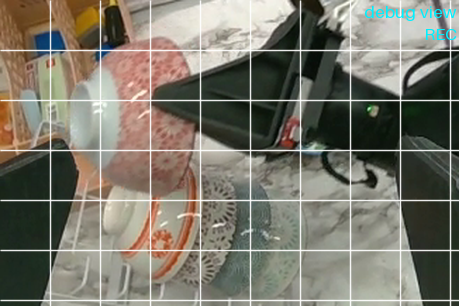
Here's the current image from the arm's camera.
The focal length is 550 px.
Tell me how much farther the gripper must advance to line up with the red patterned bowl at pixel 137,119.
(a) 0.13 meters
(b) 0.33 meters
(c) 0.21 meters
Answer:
a
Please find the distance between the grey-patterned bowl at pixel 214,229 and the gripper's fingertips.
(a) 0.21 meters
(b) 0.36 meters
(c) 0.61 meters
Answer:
b
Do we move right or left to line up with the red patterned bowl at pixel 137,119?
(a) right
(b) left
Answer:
b
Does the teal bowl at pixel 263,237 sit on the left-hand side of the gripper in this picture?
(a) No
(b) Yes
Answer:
a
